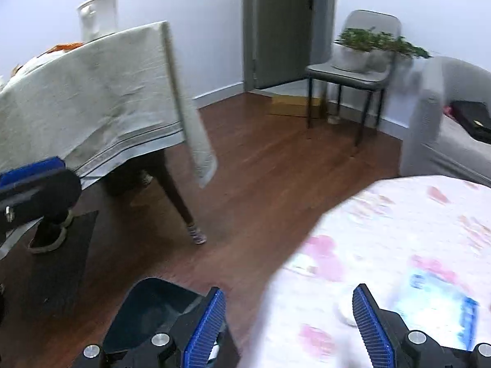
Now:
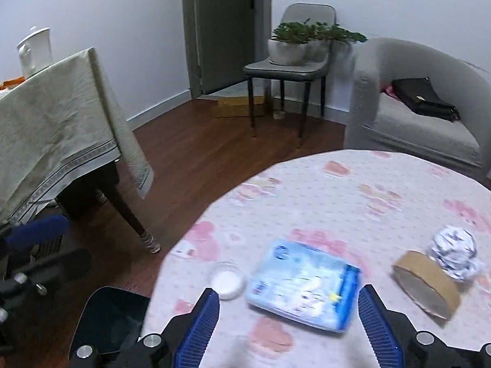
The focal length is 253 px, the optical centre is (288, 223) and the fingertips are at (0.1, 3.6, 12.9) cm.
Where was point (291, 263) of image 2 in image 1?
[423, 292]
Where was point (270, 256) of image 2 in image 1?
[407, 284]
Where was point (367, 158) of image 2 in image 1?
[460, 188]
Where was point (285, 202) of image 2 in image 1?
[400, 224]
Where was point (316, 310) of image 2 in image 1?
[446, 339]
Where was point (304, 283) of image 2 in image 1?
[434, 313]
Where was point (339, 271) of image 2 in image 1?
[460, 303]
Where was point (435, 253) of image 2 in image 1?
out of view
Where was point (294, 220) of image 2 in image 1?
[411, 245]
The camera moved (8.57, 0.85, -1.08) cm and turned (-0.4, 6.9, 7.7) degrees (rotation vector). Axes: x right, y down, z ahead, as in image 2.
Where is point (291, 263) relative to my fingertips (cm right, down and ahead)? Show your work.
Same point in image 1: (423, 292)
Lens distortion: too large to triangulate
Depth: about 18.6 cm
Right of the camera = (x - centre x) * depth / focal length = (291 - 288) * 18.6 / 253 = 0.2 cm
Down from the camera = (y - centre y) * depth / focal length = (263 - 223) * 18.6 / 253 = 2.9 cm
Offset = (right, down, depth) - fingertips = (0.2, 2.9, 18.6) - (0.1, 3.6, 12.9) = (0.1, -0.7, 5.7) cm
If I closed now, would that point be between the fingertips? no
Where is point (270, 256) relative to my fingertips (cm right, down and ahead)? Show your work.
Same point in image 1: (407, 284)
Lens distortion: too large to triangulate
Depth: about 18.7 cm
Right of the camera = (x - centre x) * depth / focal length = (270 - 288) * 18.7 / 253 = -1.3 cm
Down from the camera = (y - centre y) * depth / focal length = (256 - 223) * 18.7 / 253 = 2.4 cm
Offset = (right, down, depth) - fingertips = (-1.3, 2.4, 18.7) - (0.1, 3.6, 12.9) = (-1.4, -1.2, 5.8) cm
If I closed now, would that point be between the fingertips? no
